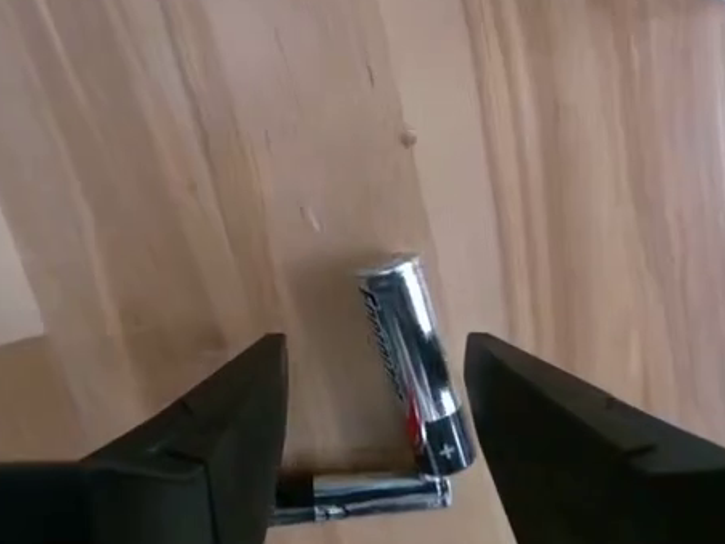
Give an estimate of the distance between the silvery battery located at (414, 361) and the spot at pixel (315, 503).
Roughly 42 mm in a straight line.
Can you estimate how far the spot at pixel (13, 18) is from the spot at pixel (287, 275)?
It's about 76 mm.
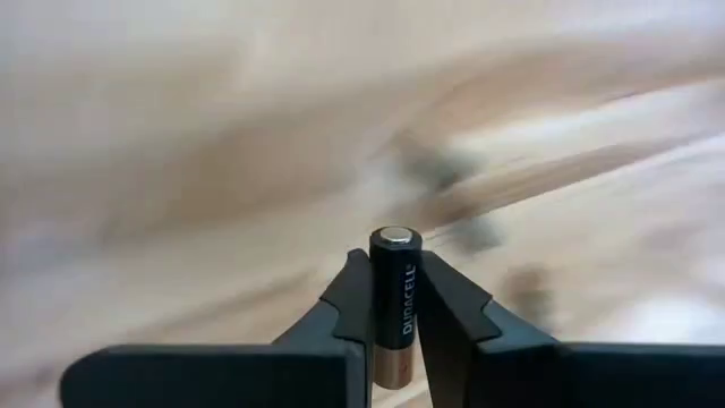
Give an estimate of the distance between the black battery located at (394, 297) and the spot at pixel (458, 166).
Roughly 134 mm in a straight line.
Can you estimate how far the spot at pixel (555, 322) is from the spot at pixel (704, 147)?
It's about 220 mm.
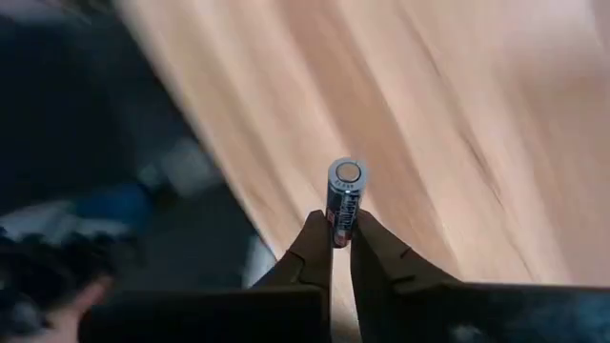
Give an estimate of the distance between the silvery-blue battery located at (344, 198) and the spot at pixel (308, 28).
Roughly 138 mm in a straight line.
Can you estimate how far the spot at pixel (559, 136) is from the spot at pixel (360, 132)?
It's about 100 mm.
